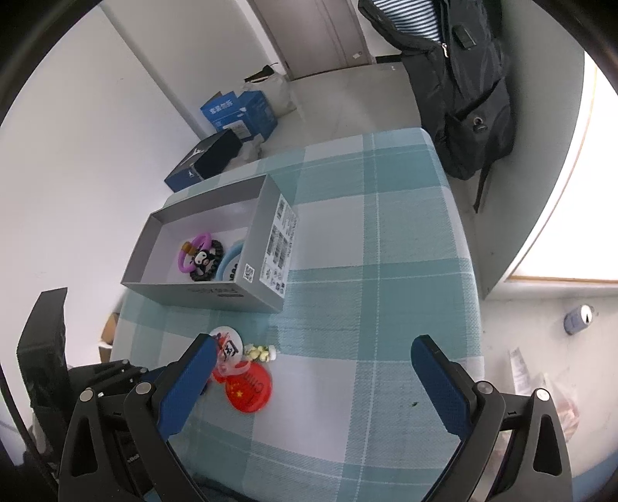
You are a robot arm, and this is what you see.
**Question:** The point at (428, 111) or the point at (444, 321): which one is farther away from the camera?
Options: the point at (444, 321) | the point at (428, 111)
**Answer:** the point at (428, 111)

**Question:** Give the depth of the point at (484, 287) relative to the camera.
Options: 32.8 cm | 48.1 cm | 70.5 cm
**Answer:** 48.1 cm

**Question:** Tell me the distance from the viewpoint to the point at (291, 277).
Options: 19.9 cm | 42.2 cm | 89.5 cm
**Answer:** 19.9 cm

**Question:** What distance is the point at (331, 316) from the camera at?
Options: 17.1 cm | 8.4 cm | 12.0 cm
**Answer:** 17.1 cm

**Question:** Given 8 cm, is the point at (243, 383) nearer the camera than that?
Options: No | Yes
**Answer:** No

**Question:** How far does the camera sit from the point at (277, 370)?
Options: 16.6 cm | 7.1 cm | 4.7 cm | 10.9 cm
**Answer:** 16.6 cm

